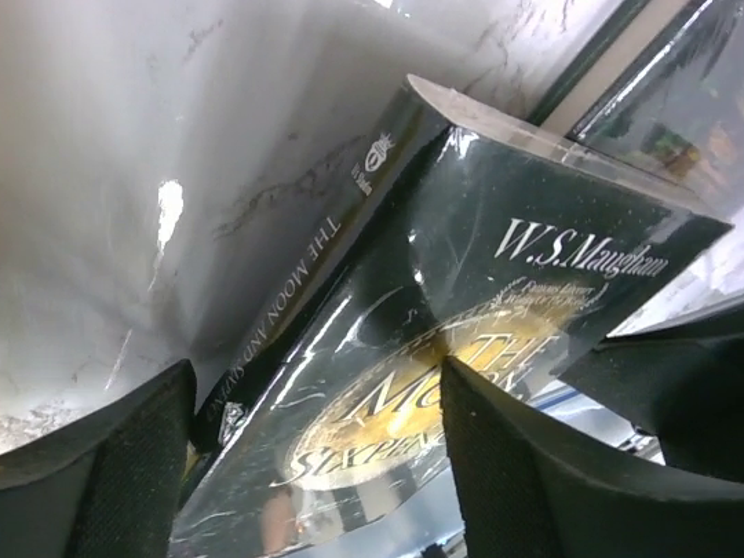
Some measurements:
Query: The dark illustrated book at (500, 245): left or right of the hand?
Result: right
